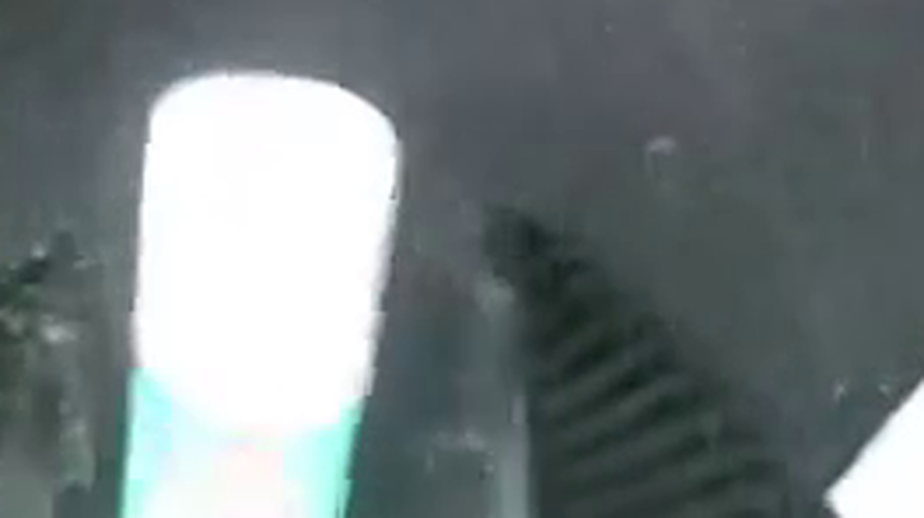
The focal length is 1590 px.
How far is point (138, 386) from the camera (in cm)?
13.1
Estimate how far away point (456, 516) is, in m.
0.157
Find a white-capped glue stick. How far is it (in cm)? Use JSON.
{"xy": [271, 173], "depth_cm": 12.2}
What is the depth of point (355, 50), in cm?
13.9
